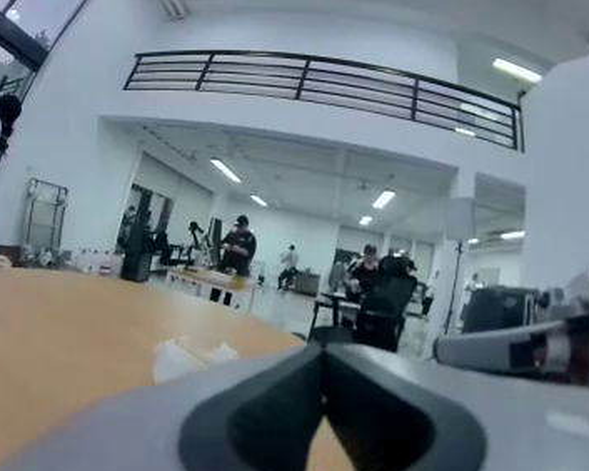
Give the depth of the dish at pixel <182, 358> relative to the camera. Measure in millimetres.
356 millimetres

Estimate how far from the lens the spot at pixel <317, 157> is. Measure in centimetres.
365 centimetres

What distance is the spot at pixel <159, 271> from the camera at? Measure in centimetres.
451 centimetres

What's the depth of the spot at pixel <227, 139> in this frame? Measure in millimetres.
3684 millimetres

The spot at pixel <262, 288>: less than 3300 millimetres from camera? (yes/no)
no

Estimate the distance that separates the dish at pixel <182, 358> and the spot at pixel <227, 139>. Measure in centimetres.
382 centimetres

